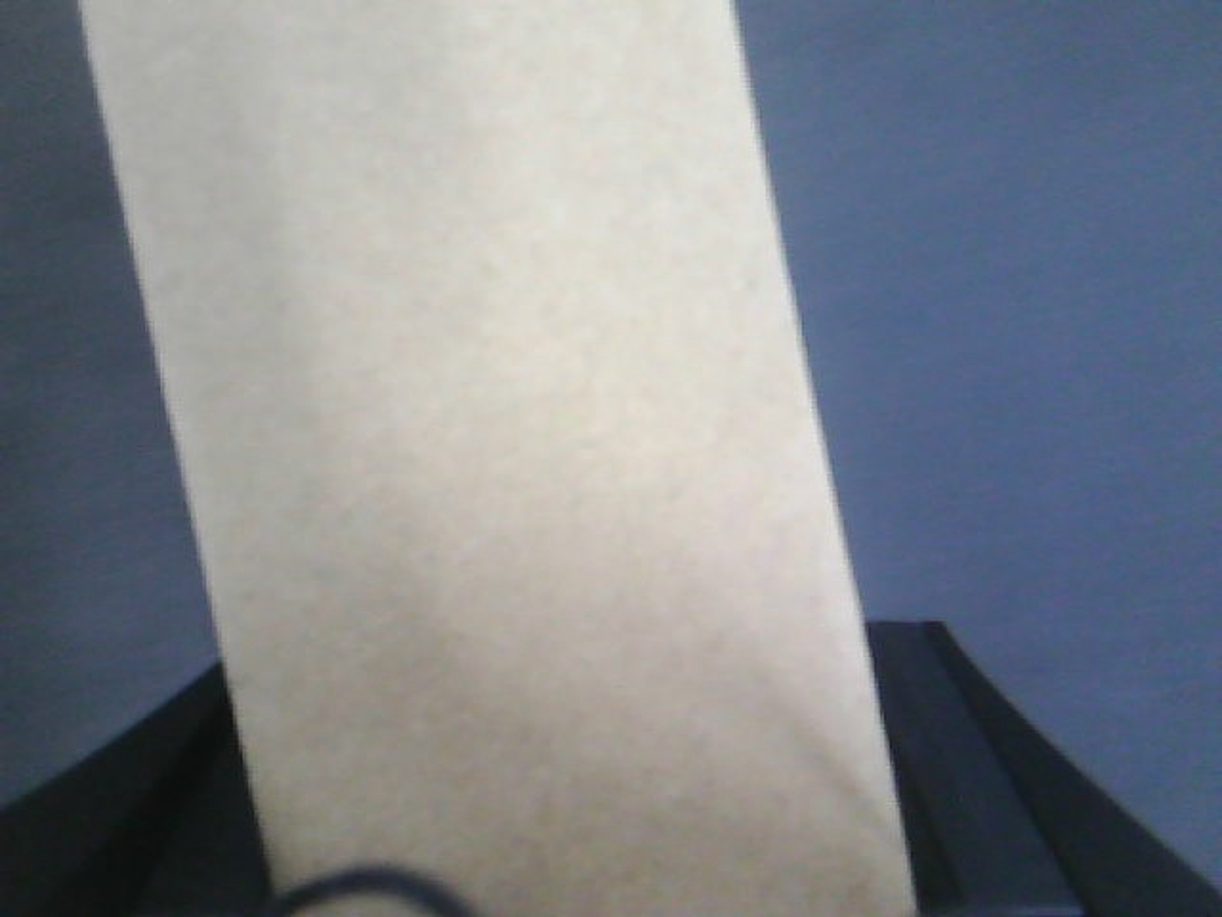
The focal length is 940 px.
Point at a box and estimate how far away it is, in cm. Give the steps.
Position in the image: (499, 461)
Endpoints: (193, 522), (809, 392)
Span in pixels = √((809 − 193)² + (522 − 392)²) = 630 px
Physical span ≈ 5.4 cm
Depth = focal length × physical span ÷ span in pixels = 940 × 5.4 ÷ 630 = 8.1 cm
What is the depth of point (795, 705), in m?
0.079
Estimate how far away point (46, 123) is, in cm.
23.5
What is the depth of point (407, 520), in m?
0.078
